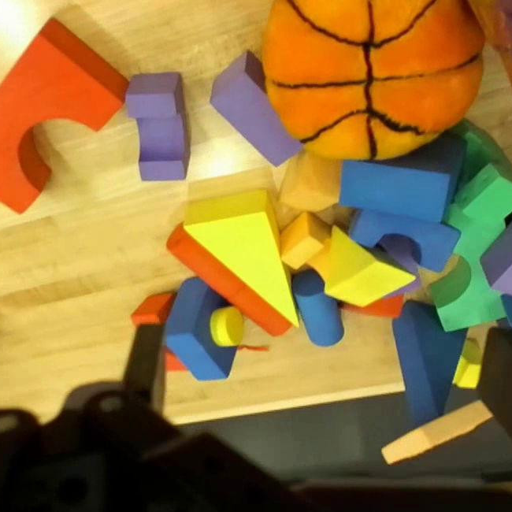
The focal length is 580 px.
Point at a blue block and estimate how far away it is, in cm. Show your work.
Pixel: (426, 354)
Edges: (400, 366), (460, 355)
Span in pixels = √((460 - 400)² + (366 - 355)²) = 61 px
Actual span ≈ 5.6 cm
Distance = focal length × actual span / span in pixels = 580 × 5.6 / 61 = 53.2 cm
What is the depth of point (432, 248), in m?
0.444
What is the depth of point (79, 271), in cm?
60.0
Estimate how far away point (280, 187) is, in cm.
51.1
